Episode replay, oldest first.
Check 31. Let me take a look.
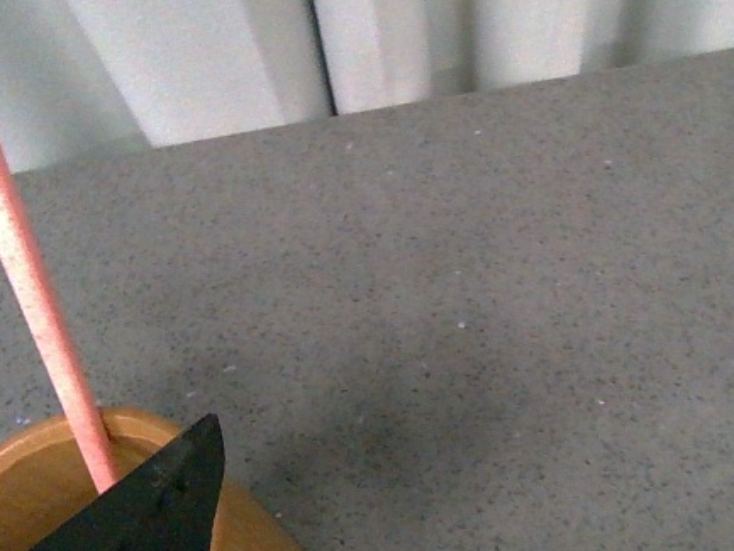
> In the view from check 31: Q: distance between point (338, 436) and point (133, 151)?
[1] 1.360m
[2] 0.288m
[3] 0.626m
[2]
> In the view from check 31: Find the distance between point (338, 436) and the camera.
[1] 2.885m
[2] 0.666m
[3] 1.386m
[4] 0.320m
[4]
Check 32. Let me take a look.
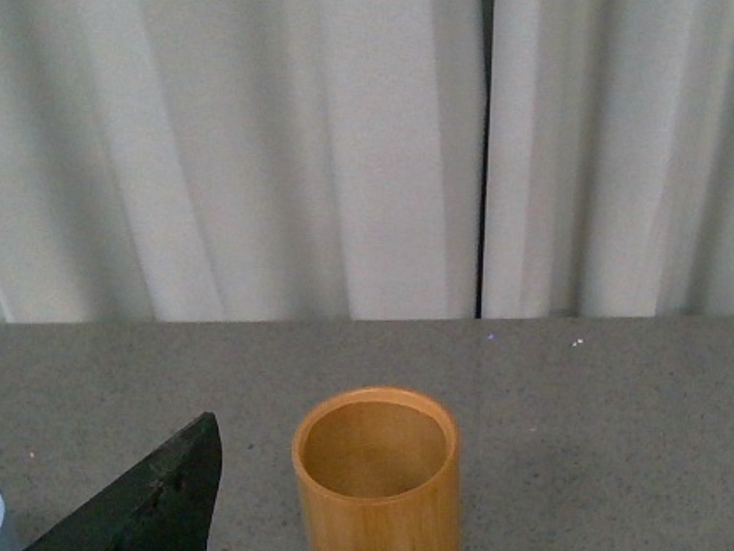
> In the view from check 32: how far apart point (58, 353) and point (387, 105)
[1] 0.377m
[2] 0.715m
[1]
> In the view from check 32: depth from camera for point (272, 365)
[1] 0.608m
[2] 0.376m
[1]
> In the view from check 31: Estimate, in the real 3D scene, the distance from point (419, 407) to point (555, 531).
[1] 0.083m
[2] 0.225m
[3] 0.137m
[1]
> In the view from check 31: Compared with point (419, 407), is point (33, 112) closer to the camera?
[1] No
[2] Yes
[1]
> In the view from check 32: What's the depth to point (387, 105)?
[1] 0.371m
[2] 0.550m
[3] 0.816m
[2]
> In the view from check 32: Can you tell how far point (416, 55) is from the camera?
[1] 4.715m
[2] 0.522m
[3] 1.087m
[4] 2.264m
[2]
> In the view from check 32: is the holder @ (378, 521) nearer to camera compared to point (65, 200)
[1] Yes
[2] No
[1]
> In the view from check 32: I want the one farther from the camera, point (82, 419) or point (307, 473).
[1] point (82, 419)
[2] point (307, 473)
[1]
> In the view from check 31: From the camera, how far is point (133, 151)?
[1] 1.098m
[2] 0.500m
[2]
